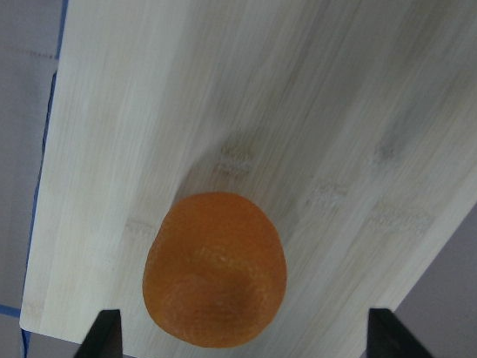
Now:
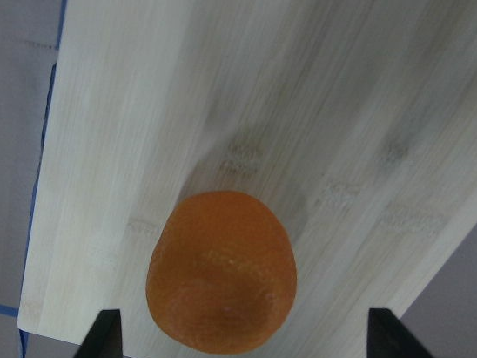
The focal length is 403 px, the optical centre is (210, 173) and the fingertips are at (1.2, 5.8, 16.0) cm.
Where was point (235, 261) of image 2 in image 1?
[227, 257]
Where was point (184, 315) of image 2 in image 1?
[178, 310]
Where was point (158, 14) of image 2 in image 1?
[153, 23]
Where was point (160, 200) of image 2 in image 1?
[157, 202]
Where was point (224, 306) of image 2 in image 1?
[216, 300]
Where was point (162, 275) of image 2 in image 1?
[157, 272]
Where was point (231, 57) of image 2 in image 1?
[222, 65]
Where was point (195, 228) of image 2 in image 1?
[188, 227]
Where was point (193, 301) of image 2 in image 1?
[187, 296]
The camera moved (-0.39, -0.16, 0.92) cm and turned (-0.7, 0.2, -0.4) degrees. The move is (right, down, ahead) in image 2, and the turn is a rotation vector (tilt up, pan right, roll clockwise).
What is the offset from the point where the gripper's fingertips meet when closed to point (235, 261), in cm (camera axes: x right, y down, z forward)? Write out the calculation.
Same point in image 1: (227, 257)
Lens distortion: small
With the camera's turn undone = (227, 257) rotated by (0.7, -0.2, 0.4) degrees = (225, 252)
Shift in x = 225 - 235 = -10 px
Pixels from centre = 225 - 210 = 15 px
Depth = (focal length * move right - pixels from centre * move ahead) / shift = (403 * (-0.39) - 15 * 0.92) / (-10) = (-157.17 - 13.8) / (-10) = -170.97 / (-10) = 17.1 cm
Right of the camera = (x - centre x) * depth / focal length = (235 - 210) * 17.1 / 403 = 1.1 cm
Down from the camera = (y - centre y) * depth / focal length = (261 - 173) * 17.1 / 403 = 3.7 cm
From the fingertips = (right, down, depth) - fingertips = (1.1, 3.7, 17.1) - (1.2, 5.8, 16.0) = (-0.1, -2.1, 1.1) cm
If I closed now, would that point be between the fingertips? no
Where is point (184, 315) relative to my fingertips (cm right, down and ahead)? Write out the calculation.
Same point in image 1: (178, 310)
Lens distortion: small
With the camera's turn undone = (178, 310) rotated by (0.7, -0.2, 0.4) degrees = (176, 304)
Shift in y = 304 - 315 = -11 px
Pixels from centre = 304 - 173 = 131 px
Depth = (focal length * move down - pixels from centre * move ahead) / shift = (403 * (-0.16) - 131 * 0.92) / (-11) = (-64.48 - 120.52) / (-11) = -185 / (-11) = 16.8 cm
Right of the camera = (x - centre x) * depth / focal length = (184 - 210) * 16.8 / 403 = -1.1 cm
Down from the camera = (y - centre y) * depth / focal length = (315 - 173) * 16.8 / 403 = 5.9 cm
From the fingertips = (right, down, depth) - fingertips = (-1.1, 5.9, 16.8) - (1.2, 5.8, 16.0) = (-2.3, 0.1, 0.8) cm
If I closed now, would that point be between the fingertips? maybe
